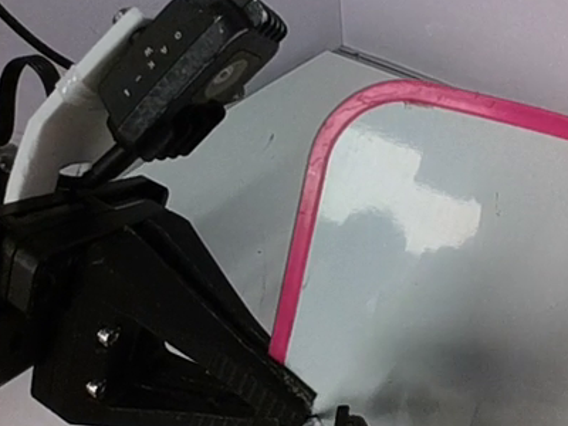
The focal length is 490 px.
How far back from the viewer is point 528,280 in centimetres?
11.3

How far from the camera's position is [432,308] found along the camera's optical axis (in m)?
0.126

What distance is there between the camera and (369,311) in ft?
0.439

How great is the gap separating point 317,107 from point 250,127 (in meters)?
0.087

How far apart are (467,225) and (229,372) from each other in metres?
0.077

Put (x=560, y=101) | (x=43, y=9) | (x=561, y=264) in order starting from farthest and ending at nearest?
(x=560, y=101) → (x=43, y=9) → (x=561, y=264)

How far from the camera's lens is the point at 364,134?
12.9 cm

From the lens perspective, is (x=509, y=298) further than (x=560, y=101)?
No

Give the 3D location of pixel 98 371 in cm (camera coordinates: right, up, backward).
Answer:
(-5.6, -4.8, -13.5)

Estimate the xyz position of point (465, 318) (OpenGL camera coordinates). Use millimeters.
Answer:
(48, -28, -122)

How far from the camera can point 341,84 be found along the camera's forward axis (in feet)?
2.042

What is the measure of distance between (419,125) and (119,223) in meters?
0.093

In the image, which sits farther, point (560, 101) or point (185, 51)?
point (560, 101)

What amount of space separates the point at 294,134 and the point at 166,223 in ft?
1.351

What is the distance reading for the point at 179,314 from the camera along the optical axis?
13.2 cm

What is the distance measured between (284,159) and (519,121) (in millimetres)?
424

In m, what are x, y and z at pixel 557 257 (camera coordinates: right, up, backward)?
(0.068, -0.012, -0.109)

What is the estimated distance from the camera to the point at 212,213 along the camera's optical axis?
485mm

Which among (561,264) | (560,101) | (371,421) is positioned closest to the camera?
(561,264)

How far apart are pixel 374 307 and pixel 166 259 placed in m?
0.067

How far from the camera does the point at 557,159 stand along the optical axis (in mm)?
106

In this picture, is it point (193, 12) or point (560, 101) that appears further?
point (560, 101)

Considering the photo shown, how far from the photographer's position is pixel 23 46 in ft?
1.373
